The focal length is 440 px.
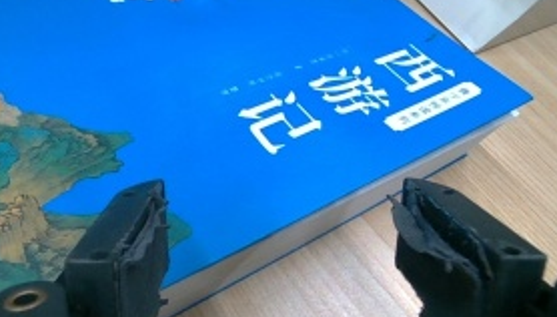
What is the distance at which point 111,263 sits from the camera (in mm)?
64

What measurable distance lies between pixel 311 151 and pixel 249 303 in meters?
0.058

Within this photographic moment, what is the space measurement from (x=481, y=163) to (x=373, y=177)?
0.097m

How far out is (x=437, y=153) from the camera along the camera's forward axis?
0.159 meters

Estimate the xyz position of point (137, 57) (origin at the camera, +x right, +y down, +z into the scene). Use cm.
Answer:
(-5.2, -3.7, 15.9)

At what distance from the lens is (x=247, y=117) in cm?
15.1

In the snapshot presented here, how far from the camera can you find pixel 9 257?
0.108 m

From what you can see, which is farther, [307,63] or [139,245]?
[307,63]

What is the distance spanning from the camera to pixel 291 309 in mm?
153

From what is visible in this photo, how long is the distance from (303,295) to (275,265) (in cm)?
1.5

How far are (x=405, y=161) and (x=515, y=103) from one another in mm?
57

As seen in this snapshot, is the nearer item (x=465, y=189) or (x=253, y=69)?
(x=253, y=69)

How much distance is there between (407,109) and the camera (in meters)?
0.165

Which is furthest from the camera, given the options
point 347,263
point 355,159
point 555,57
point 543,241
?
point 555,57

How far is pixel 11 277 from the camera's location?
105 millimetres

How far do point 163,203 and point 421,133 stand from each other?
10.1 centimetres

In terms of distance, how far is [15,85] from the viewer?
0.458ft

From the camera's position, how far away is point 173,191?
0.129 m

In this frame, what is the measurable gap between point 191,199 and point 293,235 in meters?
0.036

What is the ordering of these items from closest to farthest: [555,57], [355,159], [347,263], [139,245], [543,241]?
[139,245] → [355,159] → [347,263] → [543,241] → [555,57]

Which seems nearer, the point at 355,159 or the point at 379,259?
the point at 355,159

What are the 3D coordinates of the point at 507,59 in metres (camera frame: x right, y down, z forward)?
(0.133, -0.058, 0.266)

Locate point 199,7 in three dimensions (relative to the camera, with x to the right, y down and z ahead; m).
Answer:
(-0.033, -0.063, 0.182)
